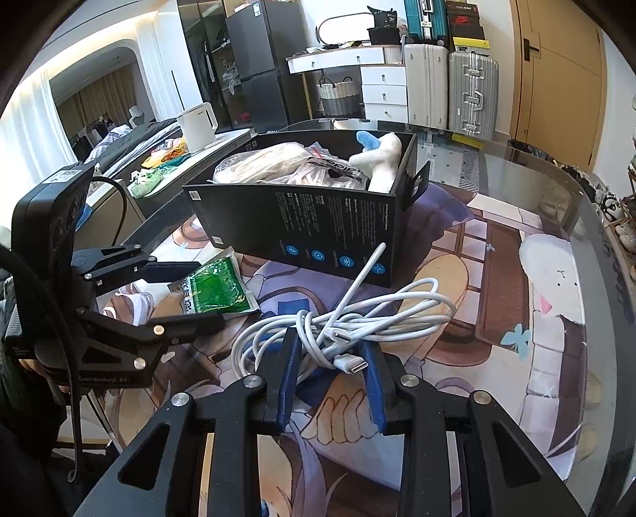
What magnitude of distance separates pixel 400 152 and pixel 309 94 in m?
2.32

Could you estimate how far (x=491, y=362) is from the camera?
0.12 metres

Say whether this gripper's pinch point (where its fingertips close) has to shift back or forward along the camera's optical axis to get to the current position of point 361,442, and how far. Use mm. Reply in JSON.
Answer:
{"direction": "back", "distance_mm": 23}

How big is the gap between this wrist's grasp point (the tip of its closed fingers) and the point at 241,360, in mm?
58

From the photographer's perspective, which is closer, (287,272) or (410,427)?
(410,427)

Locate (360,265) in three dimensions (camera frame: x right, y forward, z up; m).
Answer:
(0.020, 0.164, 0.007)

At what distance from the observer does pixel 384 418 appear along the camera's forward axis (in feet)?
0.21

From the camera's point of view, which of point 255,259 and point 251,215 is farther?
point 255,259

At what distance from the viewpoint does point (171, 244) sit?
9.82 inches

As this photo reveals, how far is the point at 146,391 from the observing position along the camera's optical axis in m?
0.13

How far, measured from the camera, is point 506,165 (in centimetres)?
31.1

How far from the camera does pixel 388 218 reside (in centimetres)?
12.6

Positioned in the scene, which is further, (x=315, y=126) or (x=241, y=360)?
(x=315, y=126)

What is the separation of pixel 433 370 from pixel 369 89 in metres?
1.99

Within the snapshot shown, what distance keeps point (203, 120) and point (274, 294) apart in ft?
3.67

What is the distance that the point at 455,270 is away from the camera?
0.564ft

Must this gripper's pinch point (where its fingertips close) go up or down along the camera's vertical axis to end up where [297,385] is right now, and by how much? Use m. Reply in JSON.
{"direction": "down", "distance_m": 0.028}

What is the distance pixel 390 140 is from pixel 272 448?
0.763ft

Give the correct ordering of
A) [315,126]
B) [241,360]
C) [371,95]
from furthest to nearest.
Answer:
1. [371,95]
2. [315,126]
3. [241,360]

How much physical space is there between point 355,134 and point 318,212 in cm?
11.7

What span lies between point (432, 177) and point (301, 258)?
220 millimetres

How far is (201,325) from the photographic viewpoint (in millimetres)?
148

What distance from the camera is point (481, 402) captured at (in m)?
0.06

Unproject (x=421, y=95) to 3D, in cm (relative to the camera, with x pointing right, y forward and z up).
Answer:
(64.5, 129.0, 127.2)

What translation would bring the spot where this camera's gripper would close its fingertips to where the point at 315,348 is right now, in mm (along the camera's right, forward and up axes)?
(-8, -21, 3)

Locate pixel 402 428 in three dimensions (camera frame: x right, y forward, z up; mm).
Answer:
(23, 64, -49)

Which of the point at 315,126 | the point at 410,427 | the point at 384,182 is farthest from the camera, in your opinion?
the point at 315,126
